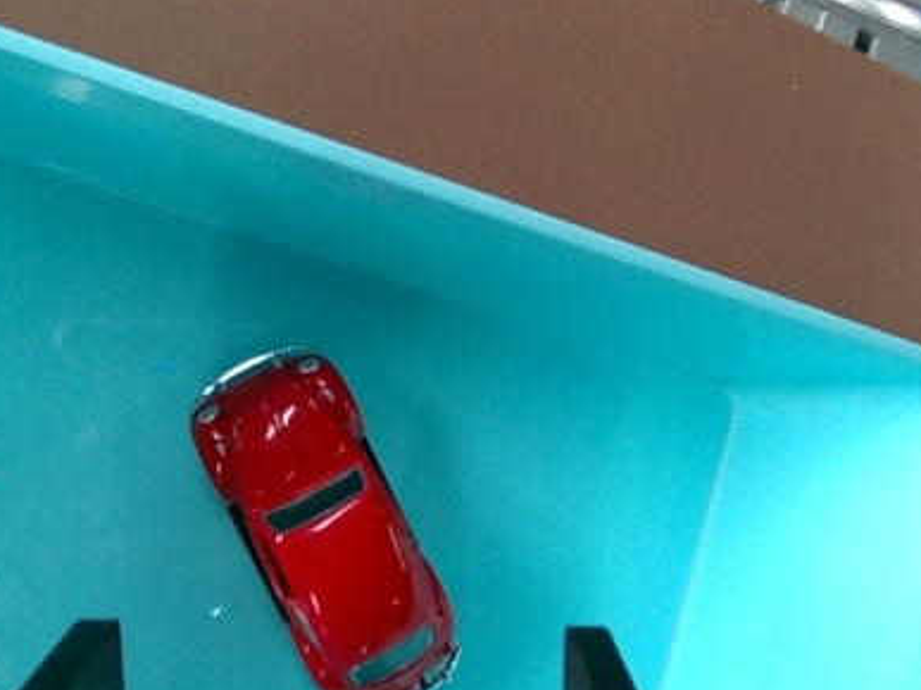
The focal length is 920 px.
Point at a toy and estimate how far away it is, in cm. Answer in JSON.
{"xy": [327, 538], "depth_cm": 25.1}
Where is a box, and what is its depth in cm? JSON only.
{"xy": [834, 534], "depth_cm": 25.9}
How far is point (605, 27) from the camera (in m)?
0.31
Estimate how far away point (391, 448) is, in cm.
29.1
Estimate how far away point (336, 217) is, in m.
0.23
